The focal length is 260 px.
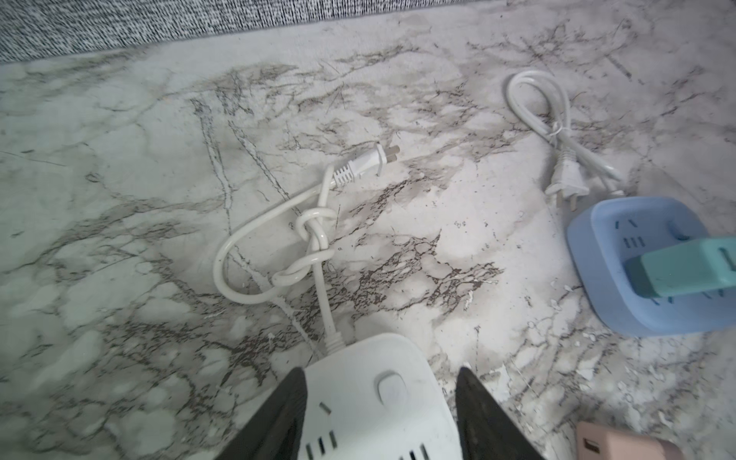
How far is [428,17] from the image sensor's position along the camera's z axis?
323 millimetres

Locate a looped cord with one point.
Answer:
[558,119]

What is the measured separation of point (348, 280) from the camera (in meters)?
0.197

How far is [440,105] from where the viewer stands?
27.0 cm

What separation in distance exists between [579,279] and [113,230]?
0.370 m

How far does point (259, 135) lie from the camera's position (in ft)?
0.784

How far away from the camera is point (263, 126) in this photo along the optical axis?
0.796ft

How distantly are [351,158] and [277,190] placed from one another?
2.82 inches

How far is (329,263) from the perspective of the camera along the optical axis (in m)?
0.199

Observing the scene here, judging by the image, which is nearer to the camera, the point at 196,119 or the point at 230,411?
the point at 230,411

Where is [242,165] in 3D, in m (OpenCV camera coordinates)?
(-0.120, -0.058, 0.226)

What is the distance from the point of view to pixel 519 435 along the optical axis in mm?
64

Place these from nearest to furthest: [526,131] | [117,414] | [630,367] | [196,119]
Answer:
[117,414] < [630,367] < [196,119] < [526,131]

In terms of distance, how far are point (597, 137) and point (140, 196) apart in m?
0.435

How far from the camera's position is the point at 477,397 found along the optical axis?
0.254ft

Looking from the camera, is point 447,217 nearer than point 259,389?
No

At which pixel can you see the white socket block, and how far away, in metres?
[358, 398], 0.145 metres

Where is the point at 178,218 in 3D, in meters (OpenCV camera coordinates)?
(-0.159, -0.013, 0.204)

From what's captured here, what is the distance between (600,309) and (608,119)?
21.1cm
